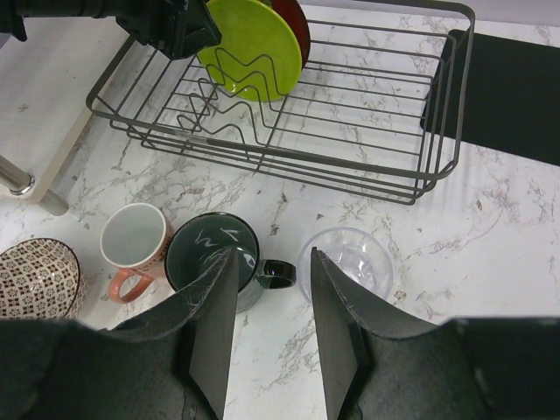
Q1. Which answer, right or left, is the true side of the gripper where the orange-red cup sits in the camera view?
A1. Left.

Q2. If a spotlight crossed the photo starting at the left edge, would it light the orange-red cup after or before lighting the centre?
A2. Before.

